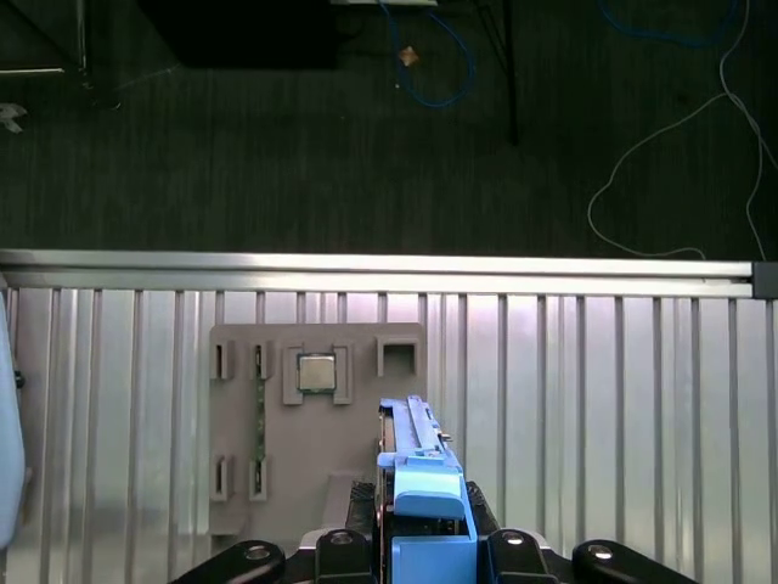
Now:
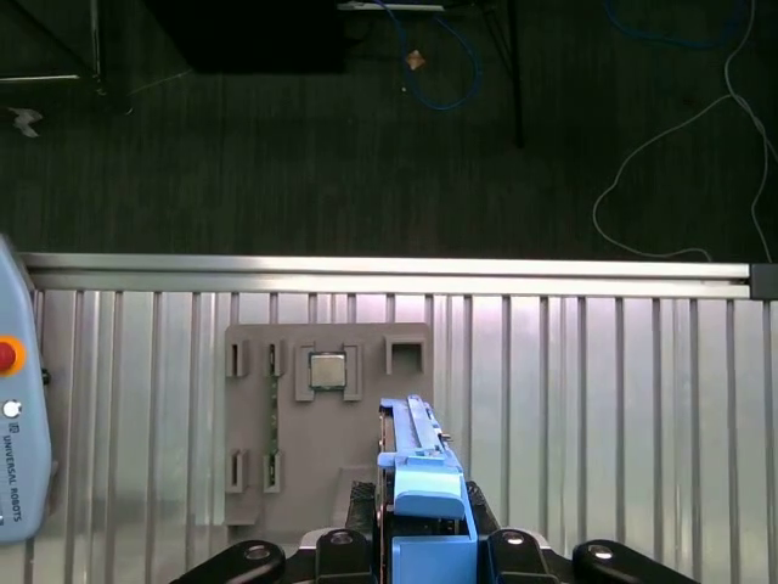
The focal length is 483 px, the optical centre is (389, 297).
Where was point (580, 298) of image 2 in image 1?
[579, 297]
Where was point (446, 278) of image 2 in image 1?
[441, 276]
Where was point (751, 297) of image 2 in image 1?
[754, 296]
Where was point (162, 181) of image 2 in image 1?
[150, 178]
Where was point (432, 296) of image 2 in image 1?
[425, 295]
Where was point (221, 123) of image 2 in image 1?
[211, 119]
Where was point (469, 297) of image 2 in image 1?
[464, 296]
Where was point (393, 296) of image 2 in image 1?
[385, 295]
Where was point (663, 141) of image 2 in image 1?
[658, 140]
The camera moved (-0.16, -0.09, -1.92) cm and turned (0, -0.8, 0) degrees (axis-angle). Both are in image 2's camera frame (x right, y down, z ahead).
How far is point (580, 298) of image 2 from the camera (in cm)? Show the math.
In image 1: (579, 297)
Lens distortion: small
With the camera's turn undone = (579, 297) rotated by (0, 0.8, 0) degrees = (587, 297)
Disparity in x = 587 - 580 = 7 px, too small to triangulate
Estimated depth ≈ 50.0 cm
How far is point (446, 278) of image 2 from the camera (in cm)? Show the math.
In image 1: (441, 276)
Lens distortion: small
With the camera's turn undone = (441, 276) rotated by (0, 0.8, 0) degrees = (448, 276)
Disparity in x = 448 - 446 = 2 px, too small to triangulate
Estimated depth ≈ 49.6 cm
